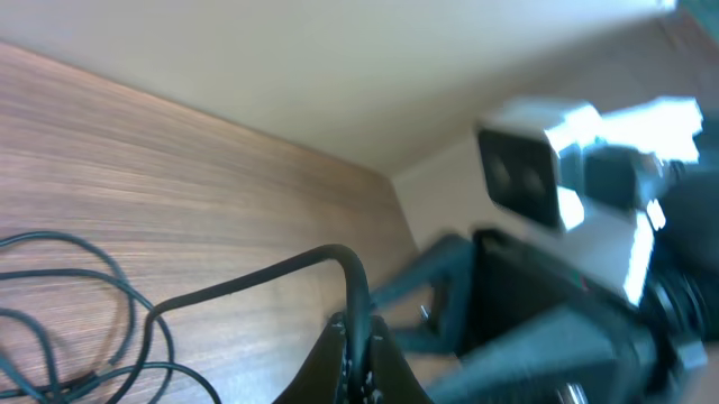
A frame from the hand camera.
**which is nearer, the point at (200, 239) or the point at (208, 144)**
The point at (200, 239), I think.

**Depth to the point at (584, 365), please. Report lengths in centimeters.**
That's 11.2 cm.

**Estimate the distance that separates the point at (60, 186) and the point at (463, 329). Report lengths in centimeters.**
About 42.0 cm.

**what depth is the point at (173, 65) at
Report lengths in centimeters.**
49.9 cm, roughly.

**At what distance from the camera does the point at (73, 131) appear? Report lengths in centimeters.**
Its depth is about 41.1 cm.

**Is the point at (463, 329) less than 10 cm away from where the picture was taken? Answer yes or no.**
no

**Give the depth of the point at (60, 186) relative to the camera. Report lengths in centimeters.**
Estimated at 37.5 cm.

